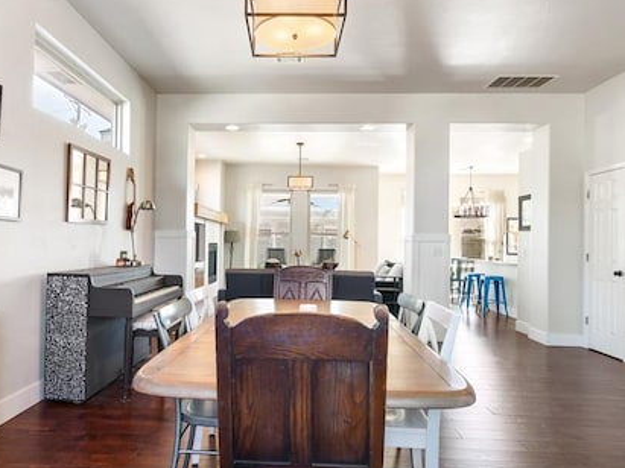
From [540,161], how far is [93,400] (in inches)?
223

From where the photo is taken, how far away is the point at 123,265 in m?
4.10

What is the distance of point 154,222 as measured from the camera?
5.52 metres

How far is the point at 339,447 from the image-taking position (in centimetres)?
113

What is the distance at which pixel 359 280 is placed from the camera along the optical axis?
4.87m

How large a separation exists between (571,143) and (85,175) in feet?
17.8

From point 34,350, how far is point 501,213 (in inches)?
394

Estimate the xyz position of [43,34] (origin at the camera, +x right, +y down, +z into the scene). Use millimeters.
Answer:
(-1943, -1439, 3151)

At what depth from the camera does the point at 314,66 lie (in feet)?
15.4

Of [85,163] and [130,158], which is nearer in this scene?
[85,163]

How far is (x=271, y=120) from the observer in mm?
5642

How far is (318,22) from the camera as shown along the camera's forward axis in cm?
235

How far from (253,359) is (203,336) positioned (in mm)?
927

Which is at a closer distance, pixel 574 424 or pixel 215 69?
pixel 574 424

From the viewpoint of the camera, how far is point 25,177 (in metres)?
2.88

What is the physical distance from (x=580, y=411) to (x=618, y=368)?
1.64m

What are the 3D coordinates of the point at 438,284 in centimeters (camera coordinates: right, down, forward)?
(148, 61, 561)

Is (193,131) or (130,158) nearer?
(130,158)

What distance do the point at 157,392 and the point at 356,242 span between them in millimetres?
9335

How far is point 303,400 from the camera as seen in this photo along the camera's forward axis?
1091 millimetres

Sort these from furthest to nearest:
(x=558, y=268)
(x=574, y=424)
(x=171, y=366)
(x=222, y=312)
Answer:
1. (x=558, y=268)
2. (x=574, y=424)
3. (x=171, y=366)
4. (x=222, y=312)

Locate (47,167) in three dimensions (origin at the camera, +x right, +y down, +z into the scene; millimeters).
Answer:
(-1909, -475, 3139)

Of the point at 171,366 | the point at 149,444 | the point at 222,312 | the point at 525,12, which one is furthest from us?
the point at 525,12
